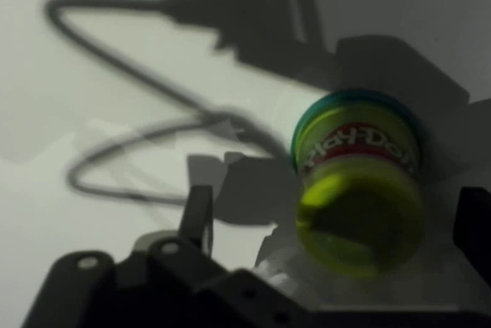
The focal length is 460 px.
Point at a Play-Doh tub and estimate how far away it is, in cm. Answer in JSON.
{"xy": [359, 184], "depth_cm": 13.5}
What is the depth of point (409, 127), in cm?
17.5
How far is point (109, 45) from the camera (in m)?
0.192
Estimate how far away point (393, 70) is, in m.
0.174
